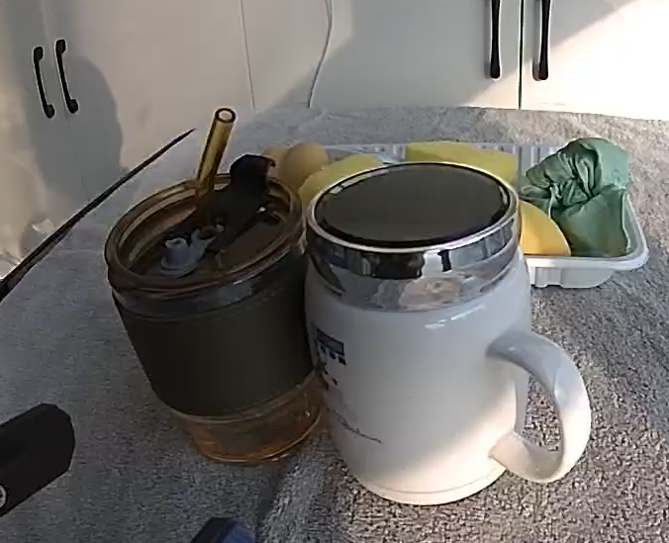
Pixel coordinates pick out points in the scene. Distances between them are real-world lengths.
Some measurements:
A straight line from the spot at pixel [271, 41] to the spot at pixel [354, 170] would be 515 millimetres long.
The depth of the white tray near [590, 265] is 319 millimetres.
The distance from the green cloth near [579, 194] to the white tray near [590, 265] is 77 millimetres.
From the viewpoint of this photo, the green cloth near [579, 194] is 376 millimetres away.
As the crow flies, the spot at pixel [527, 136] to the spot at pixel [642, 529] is 468 millimetres.
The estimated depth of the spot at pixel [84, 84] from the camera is 944 millimetres.
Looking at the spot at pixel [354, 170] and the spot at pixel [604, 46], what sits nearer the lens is the spot at pixel [354, 170].
